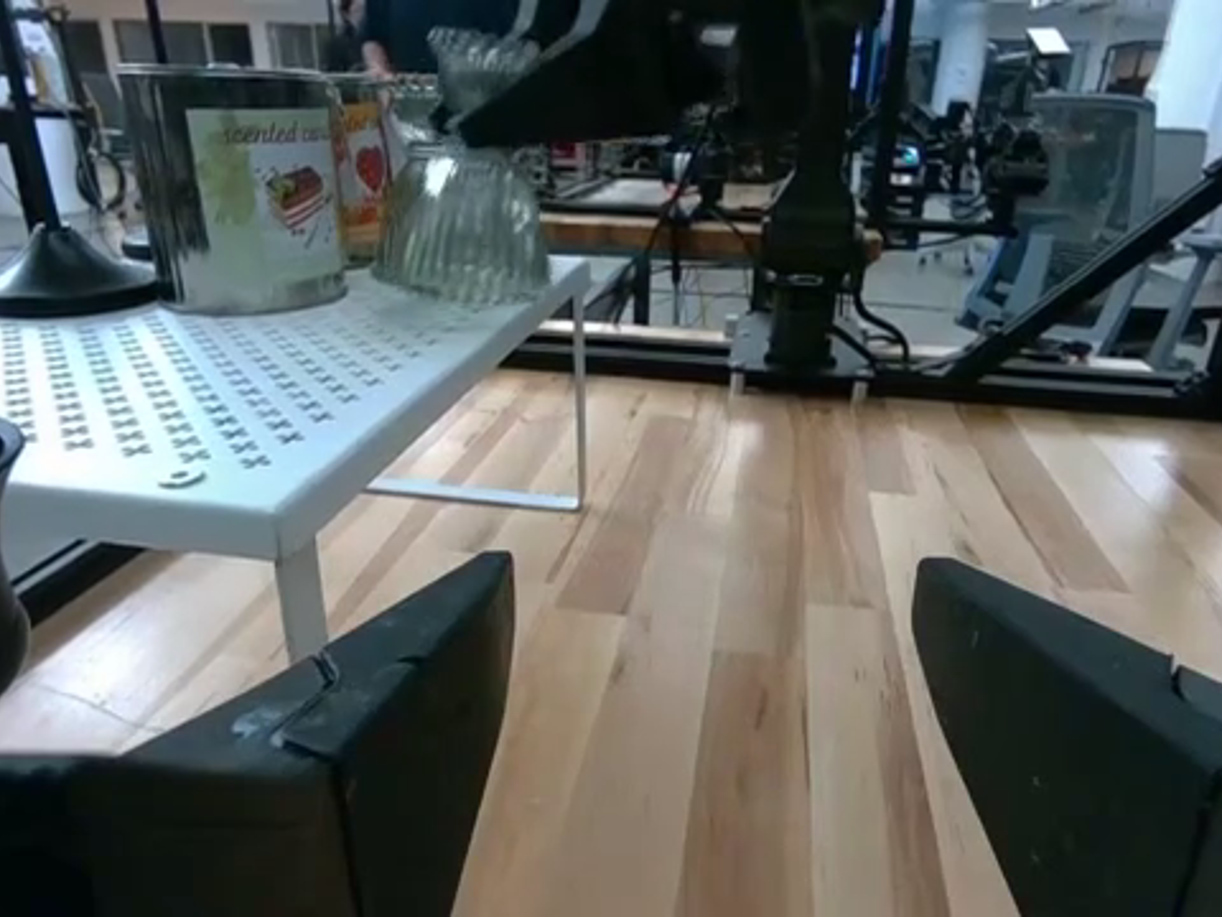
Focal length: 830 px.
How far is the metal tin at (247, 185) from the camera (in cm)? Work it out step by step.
True span ≈ 7.8 cm
Opposite edges: (140, 193), (336, 180)
Apparent span = √((336 - 140)² + (193 - 180)²) = 196 px
Depth = focal length × true span / apparent span = 830 × 7.8 / 196 = 33.0 cm
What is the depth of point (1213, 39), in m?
2.784
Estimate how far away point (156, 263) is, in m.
0.358
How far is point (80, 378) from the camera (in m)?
0.269
